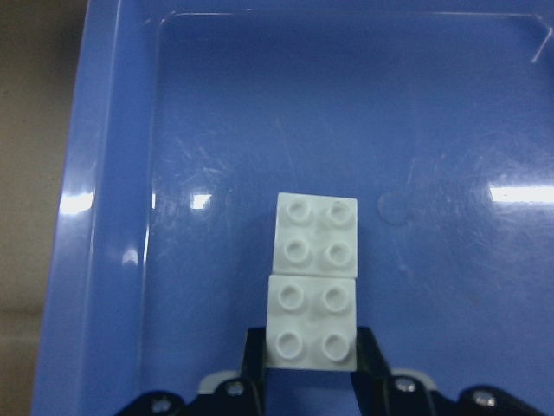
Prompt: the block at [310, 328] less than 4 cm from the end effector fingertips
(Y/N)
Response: Y

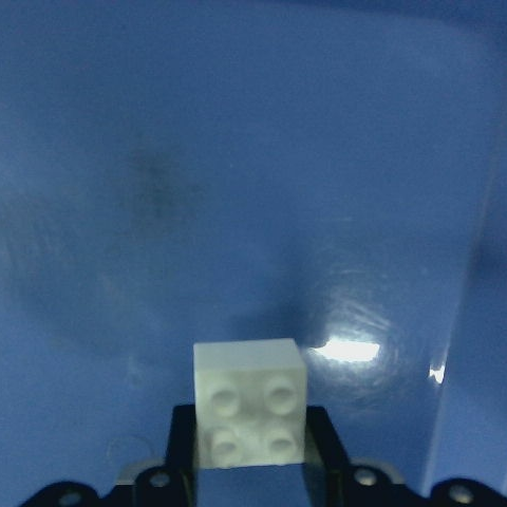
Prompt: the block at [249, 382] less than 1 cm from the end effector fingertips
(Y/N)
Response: N

